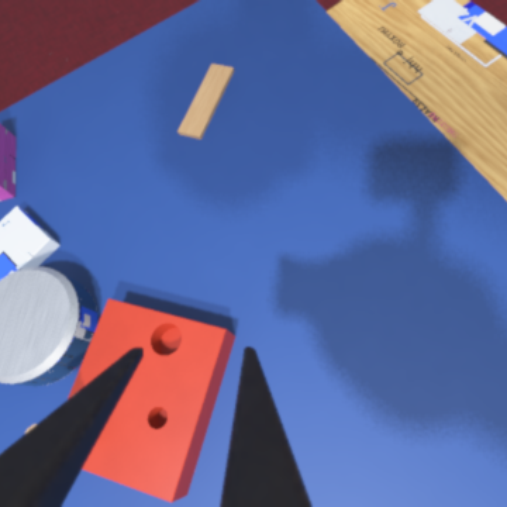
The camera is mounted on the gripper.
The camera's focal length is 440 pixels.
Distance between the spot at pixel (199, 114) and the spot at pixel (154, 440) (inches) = 10.6
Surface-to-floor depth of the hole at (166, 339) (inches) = 0.6
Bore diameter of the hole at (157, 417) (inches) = 0.5
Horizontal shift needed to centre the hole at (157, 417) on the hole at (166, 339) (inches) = 2.0
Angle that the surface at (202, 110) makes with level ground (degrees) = 1
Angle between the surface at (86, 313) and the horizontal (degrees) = 90
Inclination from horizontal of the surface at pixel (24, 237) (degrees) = 0
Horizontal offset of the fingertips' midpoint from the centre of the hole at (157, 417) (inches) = 3.1
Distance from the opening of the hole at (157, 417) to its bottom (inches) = 0.7
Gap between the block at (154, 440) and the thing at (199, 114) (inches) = 6.3
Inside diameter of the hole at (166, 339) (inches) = 0.9
